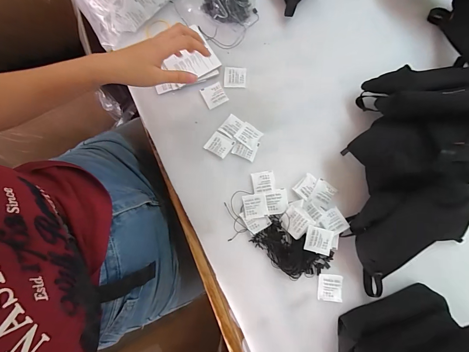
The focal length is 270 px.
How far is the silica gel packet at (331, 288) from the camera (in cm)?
44.5
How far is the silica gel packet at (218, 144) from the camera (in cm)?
47.6
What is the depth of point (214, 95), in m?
0.496
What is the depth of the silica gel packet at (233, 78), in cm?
50.6
